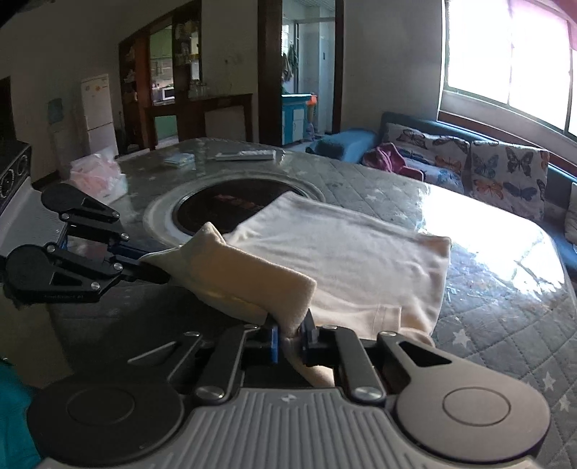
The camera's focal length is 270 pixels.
Prompt: What is the distance between the camera and the surface at (257, 66)? [cm]
Response: 209.1 centimetres.

Prompt: Distance from the surface at (345, 345) to the surface at (257, 66)? [cm]
Response: 271.2 centimetres.

Prompt: How much distance separates the camera from the surface at (468, 218)? [cm]
Response: 41.0 centimetres.

